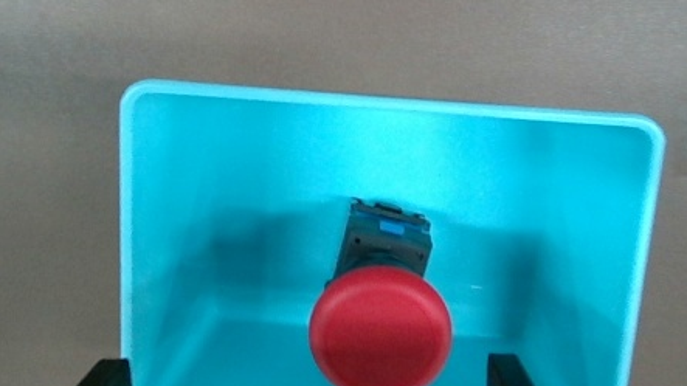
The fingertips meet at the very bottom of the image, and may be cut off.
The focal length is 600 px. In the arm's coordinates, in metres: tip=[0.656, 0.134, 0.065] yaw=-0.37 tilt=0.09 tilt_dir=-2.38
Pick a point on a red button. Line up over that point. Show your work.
Red button: at (382, 329)
Spot straight below the gripper: (312, 370)
Offset right in the image ≈ 0.018 m
Offset up in the image ≈ 0.014 m
Image right, in the arm's axes = (cos(yaw), sin(yaw)) = (cos(-0.37), sin(-0.37)) = (0.932, -0.362)
Image up, in the arm's axes = (-sin(yaw), cos(yaw)) = (0.362, 0.932)
Move = offset right × image right + offset up × image up = 0.018 × (0.932, -0.362) + 0.014 × (0.362, 0.932) = (0.022, 0.007) m
New position = tip + move = (0.656, 0.134) + (0.022, 0.007) = (0.678, 0.141) m
Distance to move = √(0.022² + 0.007²) = 0.023 m
Lined up already (within 0.02 m)? 0.023 ≥ 0.02, so no
